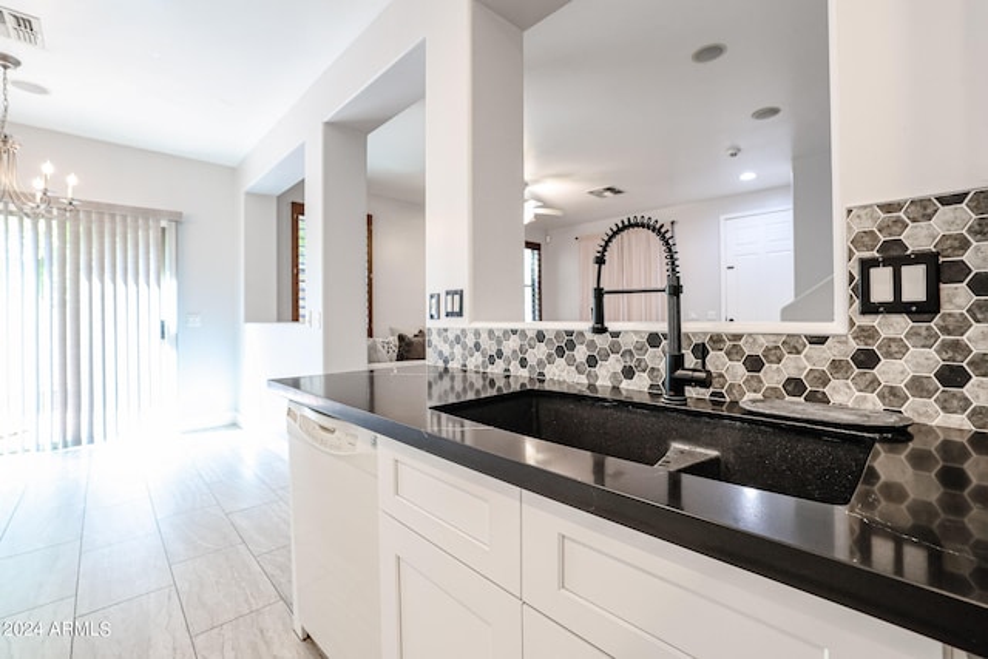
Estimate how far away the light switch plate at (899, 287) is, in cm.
80.5
